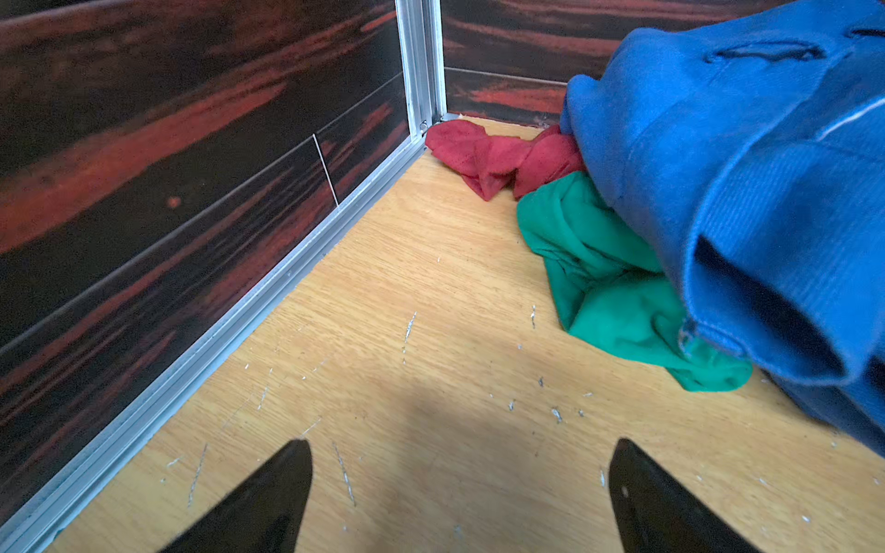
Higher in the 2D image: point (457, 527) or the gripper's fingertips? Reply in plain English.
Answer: The gripper's fingertips are higher in the 2D image.
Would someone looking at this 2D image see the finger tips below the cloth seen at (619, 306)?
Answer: Yes.
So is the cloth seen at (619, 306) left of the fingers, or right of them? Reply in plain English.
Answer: I'd say right.
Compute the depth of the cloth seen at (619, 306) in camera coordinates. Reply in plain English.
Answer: I'd say 18.2 cm.
